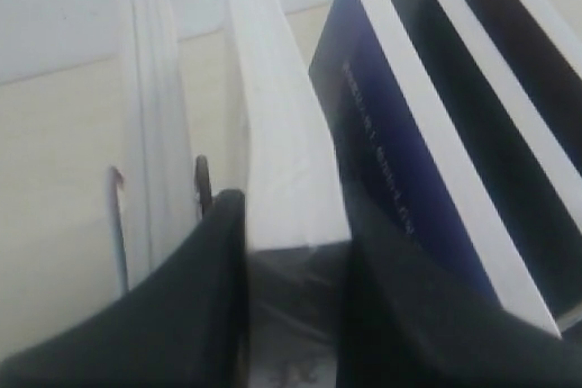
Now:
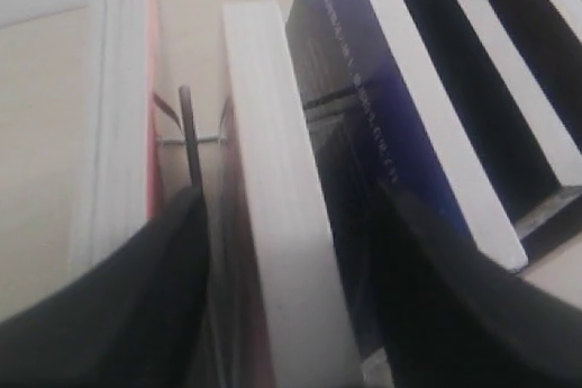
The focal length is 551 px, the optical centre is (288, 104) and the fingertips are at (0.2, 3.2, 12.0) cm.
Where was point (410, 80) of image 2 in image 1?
[433, 147]
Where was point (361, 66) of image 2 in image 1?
[382, 137]
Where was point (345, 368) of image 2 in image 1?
out of view
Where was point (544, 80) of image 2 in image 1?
[575, 153]
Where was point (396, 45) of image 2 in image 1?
[417, 112]
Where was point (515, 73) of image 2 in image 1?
[542, 143]
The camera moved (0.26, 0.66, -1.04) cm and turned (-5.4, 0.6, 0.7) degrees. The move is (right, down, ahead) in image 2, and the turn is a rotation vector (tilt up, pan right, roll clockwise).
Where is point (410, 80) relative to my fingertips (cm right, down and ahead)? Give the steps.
In image 1: (433, 147)
Lens distortion: small
With the camera's turn undone = (433, 147) rotated by (5.4, -0.6, -0.7) degrees = (427, 93)
Disparity in x = 427 − 410 = 17 px
Pixels from centre = 427 − 288 = 139 px
Depth = (focal length × move right − pixels from centre × move ahead) / disparity = (551 × 0.26 − 139 × (-1.04)) / 17 = (143.26 − (-144.56)) / 17 = 287.82 / 17 = 16.9 cm
Right of the camera = (x − centre x) × depth / focal length = (410 − 288) × 16.9 / 551 = 3.7 cm
Down from the camera = (y − centre y) × depth / focal length = (80 − 104) × 16.9 / 551 = -0.7 cm
From the fingertips = (right, down, depth) − fingertips = (3.7, -0.7, 16.9) − (0.2, 3.2, 12.0) = (3.5, -3.9, 4.9) cm
Between the fingers? no
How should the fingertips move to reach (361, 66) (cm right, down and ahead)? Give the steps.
In image 1: (382, 137)
Lens distortion: small
With the camera's turn undone = (382, 137) rotated by (5.4, -0.6, -0.7) degrees = (376, 84)
Disparity in y = 84 − 66 = 18 px
Pixels from centre = 84 − 104 = -20 px
Depth = (focal length × move down − pixels from centre × move ahead) / disparity = (551 × 0.66 − (-20) × (-1.04)) / 18 = (363.66 − 20.8) / 18 = 342.86 / 18 = 19.0 cm
Right of the camera = (x − centre x) × depth / focal length = (361 − 288) × 19.0 / 551 = 2.5 cm
Down from the camera = (y − centre y) × depth / focal length = (66 − 104) × 19.0 / 551 = -1.3 cm
From the fingertips = (right, down, depth) − fingertips = (2.5, -1.3, 19.0) − (0.2, 3.2, 12.0) = (2.3, -4.5, 7.0) cm
Between the fingers? no
